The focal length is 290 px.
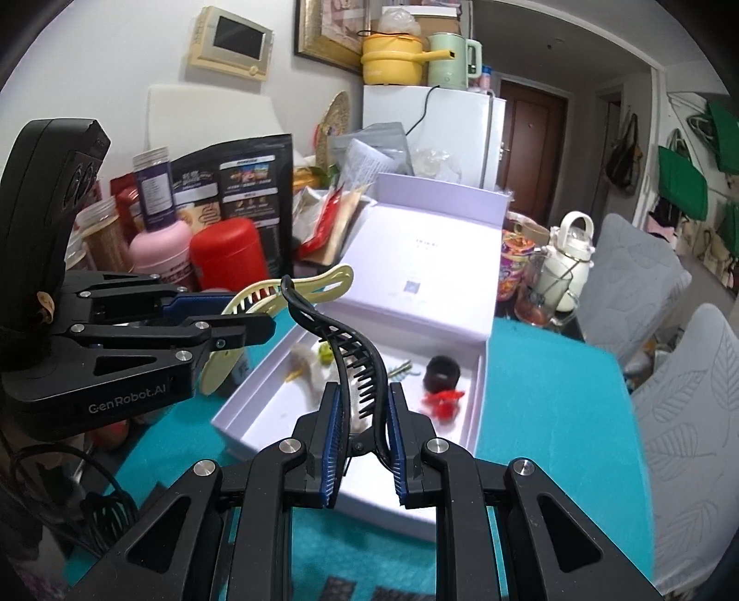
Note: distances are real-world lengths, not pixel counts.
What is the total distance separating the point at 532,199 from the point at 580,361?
12.125ft

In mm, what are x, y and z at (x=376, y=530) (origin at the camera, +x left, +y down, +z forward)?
(-11, 186, 195)

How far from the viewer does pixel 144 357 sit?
8.1 cm

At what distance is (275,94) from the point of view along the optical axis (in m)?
0.538

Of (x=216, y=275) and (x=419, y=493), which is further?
(x=216, y=275)

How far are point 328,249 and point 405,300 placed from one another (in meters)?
0.164

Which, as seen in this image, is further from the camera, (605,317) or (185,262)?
(605,317)

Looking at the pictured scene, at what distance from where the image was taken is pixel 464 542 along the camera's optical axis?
4.3 cm

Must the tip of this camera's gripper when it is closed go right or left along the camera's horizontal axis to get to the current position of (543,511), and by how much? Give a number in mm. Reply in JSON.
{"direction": "right", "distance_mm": 46}

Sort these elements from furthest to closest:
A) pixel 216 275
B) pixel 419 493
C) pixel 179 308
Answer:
pixel 216 275 > pixel 179 308 > pixel 419 493

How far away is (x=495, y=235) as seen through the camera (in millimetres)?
404

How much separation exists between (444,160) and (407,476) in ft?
2.467

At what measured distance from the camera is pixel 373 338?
380mm

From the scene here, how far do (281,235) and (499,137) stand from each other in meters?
0.822

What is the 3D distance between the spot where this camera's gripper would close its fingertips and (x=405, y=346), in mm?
242

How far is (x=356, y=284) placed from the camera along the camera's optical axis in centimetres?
37.5

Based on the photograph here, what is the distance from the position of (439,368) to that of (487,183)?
2.742 ft

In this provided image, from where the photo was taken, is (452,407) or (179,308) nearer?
(179,308)

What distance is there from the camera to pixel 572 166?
230.3 cm

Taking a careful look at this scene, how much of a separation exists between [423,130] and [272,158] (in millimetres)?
688

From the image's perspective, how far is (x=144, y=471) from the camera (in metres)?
0.206

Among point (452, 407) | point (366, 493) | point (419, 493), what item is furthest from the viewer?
point (452, 407)

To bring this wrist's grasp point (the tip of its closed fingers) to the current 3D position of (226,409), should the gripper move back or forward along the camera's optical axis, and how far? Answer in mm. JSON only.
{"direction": "forward", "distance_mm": 101}

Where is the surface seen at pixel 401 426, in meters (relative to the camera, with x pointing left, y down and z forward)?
(-0.012, 0.036, 0.086)

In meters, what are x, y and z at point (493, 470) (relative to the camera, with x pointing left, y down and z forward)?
(-0.039, 0.046, 0.069)

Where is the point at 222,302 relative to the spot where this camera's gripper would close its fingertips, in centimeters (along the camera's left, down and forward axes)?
(8.4, -4.4, 2.4)

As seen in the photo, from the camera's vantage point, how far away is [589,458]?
0.734ft
